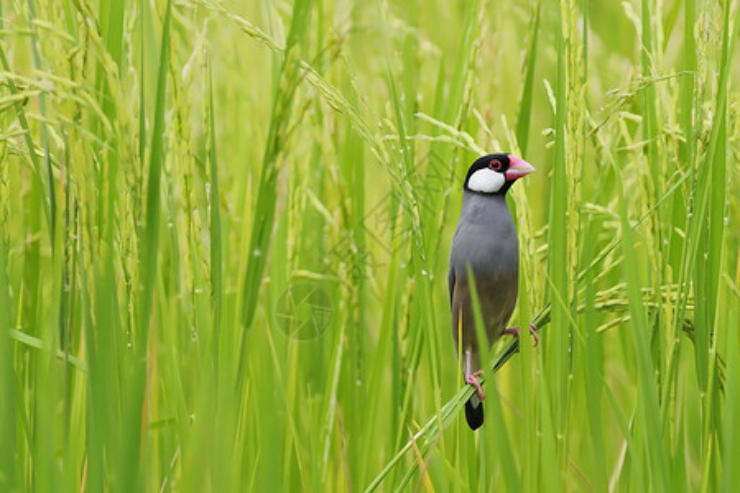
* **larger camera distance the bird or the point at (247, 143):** the point at (247, 143)
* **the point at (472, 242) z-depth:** 34 inches
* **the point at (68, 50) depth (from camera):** 29 inches
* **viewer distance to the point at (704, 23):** 32 inches
